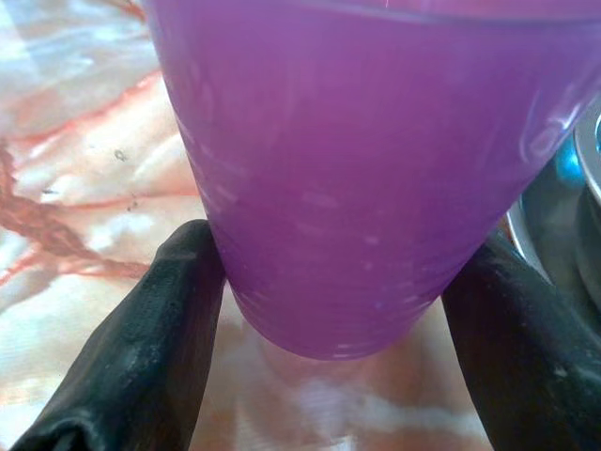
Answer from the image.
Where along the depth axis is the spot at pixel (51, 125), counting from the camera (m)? 0.187 metres
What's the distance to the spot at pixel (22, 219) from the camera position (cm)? 14.4 centimetres
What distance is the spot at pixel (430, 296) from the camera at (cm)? 8.1 centimetres
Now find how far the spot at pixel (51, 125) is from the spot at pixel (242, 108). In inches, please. 7.1 inches
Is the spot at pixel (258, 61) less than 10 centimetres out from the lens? yes
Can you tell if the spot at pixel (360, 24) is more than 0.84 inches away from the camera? yes
